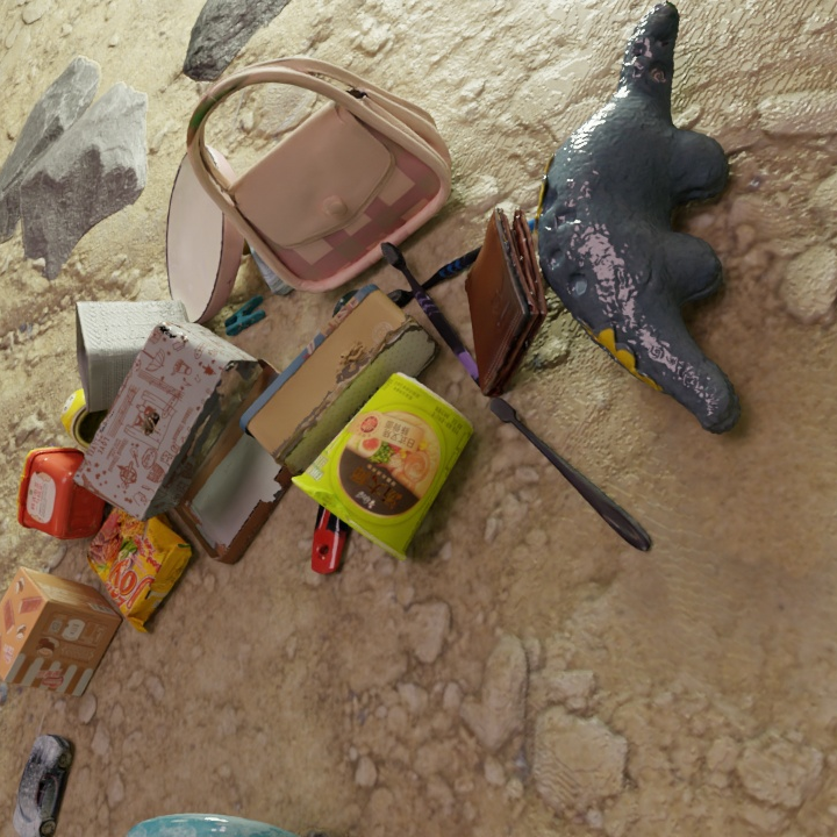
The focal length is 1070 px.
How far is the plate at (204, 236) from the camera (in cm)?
114.7
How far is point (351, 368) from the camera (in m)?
0.882
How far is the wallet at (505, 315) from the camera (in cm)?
83.7
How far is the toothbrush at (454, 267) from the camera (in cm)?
93.5
